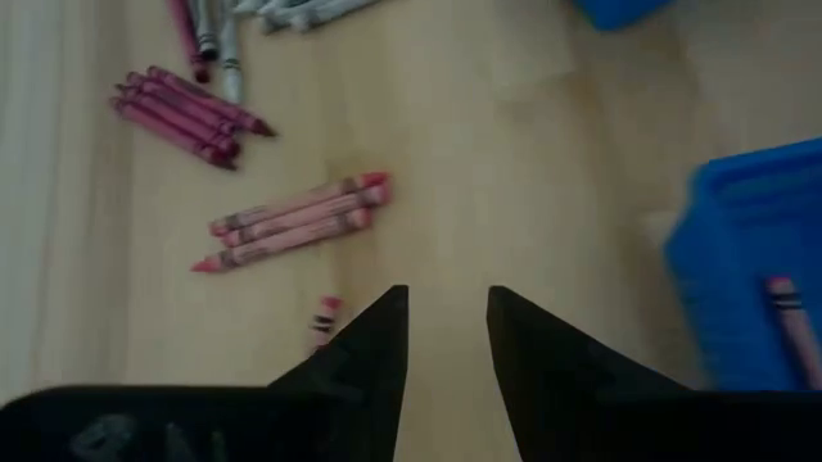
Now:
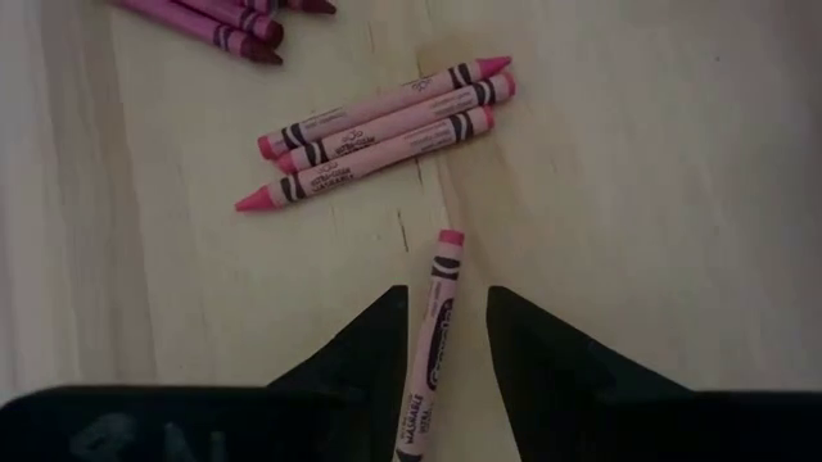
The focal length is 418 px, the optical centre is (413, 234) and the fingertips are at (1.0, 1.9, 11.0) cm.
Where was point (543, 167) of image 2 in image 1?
[405, 254]
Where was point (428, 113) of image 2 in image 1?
[323, 211]
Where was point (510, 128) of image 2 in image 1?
[386, 224]
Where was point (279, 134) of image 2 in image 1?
[224, 220]
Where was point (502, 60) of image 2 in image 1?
[379, 175]
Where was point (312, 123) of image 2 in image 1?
[247, 214]
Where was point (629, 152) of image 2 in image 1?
[471, 245]
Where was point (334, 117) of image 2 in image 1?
[262, 210]
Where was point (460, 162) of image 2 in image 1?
[346, 247]
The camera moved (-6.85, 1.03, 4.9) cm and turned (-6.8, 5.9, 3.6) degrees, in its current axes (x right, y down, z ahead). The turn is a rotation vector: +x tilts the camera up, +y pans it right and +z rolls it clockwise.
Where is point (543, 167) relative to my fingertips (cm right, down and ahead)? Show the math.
In image 1: (405, 254)
Lens distortion: small
With the camera's turn undone = (405, 254) rotated by (6.8, -5.9, -3.6) degrees = (361, 206)
Shift in x = 361 - 543 = -182 px
Pixels from centre = 361 - 413 = -52 px
Depth = (focal length · move right - pixels from centre · move ahead) / shift = (418 · (-6.85) - (-52) · 4.9) / (-182) = (-2863.3 - (-254.8)) / (-182) = -2608.5 / (-182) = 14.3 cm
Right of the camera = (x - centre x) · depth / focal length = (543 - 413) · 14.3 / 418 = 4.4 cm
Down from the camera = (y - centre y) · depth / focal length = (167 - 234) · 14.3 / 418 = -2.3 cm
Offset = (right, down, depth) - fingertips = (4.4, -2.3, 14.3) - (1.0, 1.9, 11.0) = (3.4, -4.2, 3.3) cm
Between the fingers? no
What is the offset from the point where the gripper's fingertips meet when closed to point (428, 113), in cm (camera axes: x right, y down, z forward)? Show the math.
In image 1: (323, 211)
Lens distortion: small
With the camera's turn undone = (323, 211) rotated by (6.8, -5.9, -3.6) degrees = (272, 167)
Shift in x = 272 - 428 = -156 px
Pixels from centre = 272 - 413 = -141 px
Depth = (focal length · move right - pixels from centre · move ahead) / shift = (418 · (-6.85) - (-141) · 4.9) / (-156) = (-2863.3 - (-690.9)) / (-156) = -2172.4 / (-156) = 13.9 cm
Right of the camera = (x - centre x) · depth / focal length = (428 - 413) · 13.9 / 418 = 0.5 cm
Down from the camera = (y - centre y) · depth / focal length = (113 - 234) · 13.9 / 418 = -4.0 cm
Offset = (right, down, depth) - fingertips = (0.5, -4.0, 13.9) - (1.0, 1.9, 11.0) = (-0.5, -5.9, 2.9) cm
Between the fingers? no
